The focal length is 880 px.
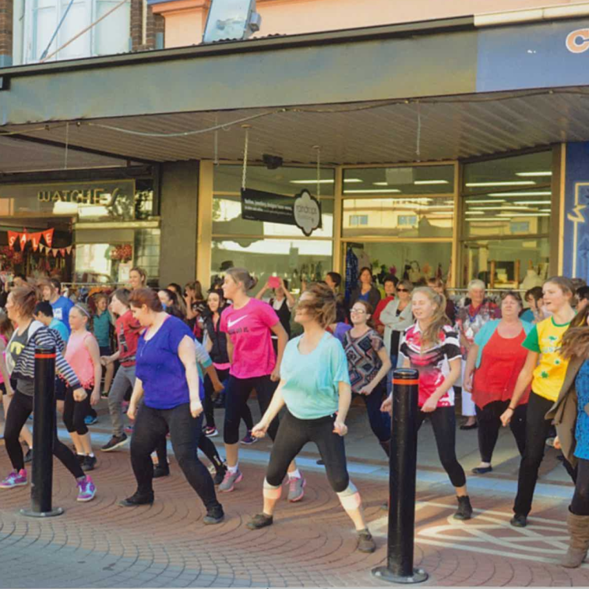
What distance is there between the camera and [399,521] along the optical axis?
5355 mm

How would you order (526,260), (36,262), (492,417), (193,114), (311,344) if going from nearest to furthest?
1. (311,344)
2. (492,417)
3. (193,114)
4. (526,260)
5. (36,262)

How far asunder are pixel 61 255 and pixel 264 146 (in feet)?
19.2

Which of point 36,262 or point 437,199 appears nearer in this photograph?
point 437,199

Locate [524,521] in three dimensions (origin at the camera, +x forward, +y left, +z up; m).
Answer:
(6.67, -1.75, -1.72)

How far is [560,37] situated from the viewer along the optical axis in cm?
923

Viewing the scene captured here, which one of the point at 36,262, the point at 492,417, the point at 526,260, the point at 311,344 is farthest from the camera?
the point at 36,262

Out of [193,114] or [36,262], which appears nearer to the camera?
[193,114]

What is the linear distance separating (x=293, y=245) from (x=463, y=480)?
9.86m

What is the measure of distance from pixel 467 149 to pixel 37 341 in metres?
8.52

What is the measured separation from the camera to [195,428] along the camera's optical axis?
6629 millimetres

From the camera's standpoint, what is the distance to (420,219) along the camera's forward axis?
50.8ft

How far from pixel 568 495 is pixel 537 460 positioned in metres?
1.47

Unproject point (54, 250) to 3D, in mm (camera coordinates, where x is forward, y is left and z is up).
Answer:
(18016, 4907, 902)

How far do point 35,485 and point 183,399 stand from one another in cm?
134

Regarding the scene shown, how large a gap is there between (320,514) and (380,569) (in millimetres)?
1570

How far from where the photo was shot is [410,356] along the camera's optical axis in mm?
6855

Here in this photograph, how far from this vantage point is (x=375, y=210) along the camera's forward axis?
1591cm

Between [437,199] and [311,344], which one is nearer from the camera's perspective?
[311,344]

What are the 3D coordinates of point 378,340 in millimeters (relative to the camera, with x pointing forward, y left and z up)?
(8156, -777, -423)

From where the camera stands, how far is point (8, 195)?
60.5 feet

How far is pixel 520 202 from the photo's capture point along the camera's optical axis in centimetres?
1397

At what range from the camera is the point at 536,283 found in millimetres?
13617
